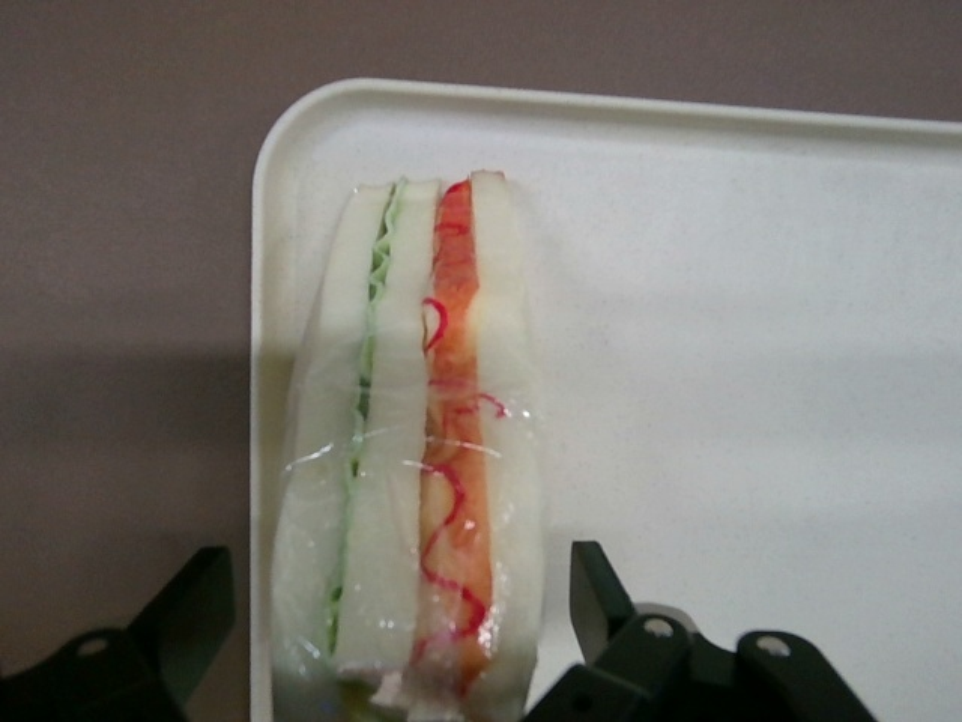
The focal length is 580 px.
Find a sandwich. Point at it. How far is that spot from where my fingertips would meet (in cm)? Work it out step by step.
Where the fingertips would meet: at (442, 556), depth ~ 16.3 cm
Sandwich: at (409, 450), depth ~ 12.6 cm
Forward = object depth - fingertip depth = 12.6 - 16.3 = -3.7 cm
Right of the fingertips ~ -0.4 cm
Down from the fingertips ~ -3.5 cm
Total distance = sqrt(forward**2 + right**2 + down**2) = sqrt((-3.7)**2 + (-0.4)**2 + (-3.5)**2) = 5.1 cm
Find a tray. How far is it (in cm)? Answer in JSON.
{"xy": [722, 303], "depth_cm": 19.7}
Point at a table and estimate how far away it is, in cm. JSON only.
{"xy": [121, 438], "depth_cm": 19.8}
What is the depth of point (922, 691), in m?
0.21
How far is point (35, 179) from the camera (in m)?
0.19
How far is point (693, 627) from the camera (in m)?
0.20
